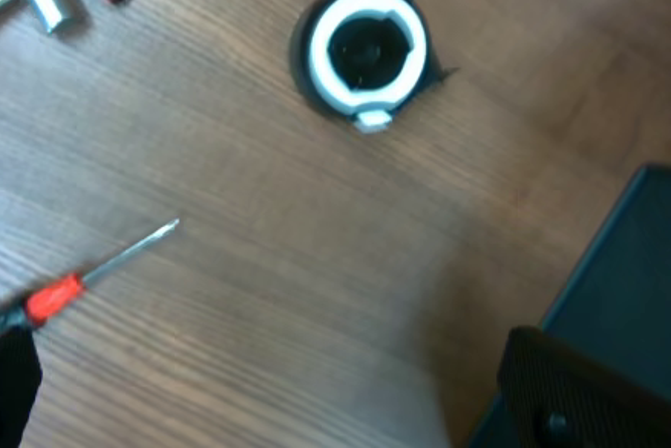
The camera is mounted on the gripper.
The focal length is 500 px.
<question>In this wrist-cam shot, is the screwdriver @ 36,307 on the left or the right side of the fingers?</question>
<answer>Left.</answer>
<question>gripper pushed 6.4 cm where it points... still short of the screwdriver @ 36,307?</question>
<answer>Yes.</answer>
